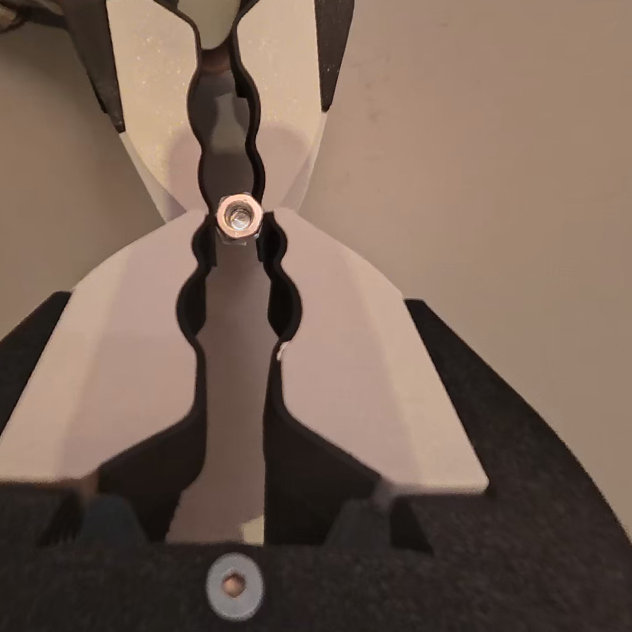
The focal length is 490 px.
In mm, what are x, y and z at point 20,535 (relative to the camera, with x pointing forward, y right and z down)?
(56, -35, 25)

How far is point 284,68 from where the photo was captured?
0.150 metres

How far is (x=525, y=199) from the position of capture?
0.284m

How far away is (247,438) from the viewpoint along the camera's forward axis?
262mm

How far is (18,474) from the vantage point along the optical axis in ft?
0.199

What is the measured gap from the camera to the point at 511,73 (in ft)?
0.937

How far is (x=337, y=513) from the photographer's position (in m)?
0.076

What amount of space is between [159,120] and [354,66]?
0.171 metres

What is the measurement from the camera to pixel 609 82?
29.2 cm

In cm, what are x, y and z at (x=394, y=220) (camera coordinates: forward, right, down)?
(27.5, 4.0, -5.5)

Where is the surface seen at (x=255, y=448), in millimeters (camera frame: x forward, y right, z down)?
(262, -35, 67)

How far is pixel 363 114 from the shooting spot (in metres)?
0.275

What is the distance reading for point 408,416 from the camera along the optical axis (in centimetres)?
7.8
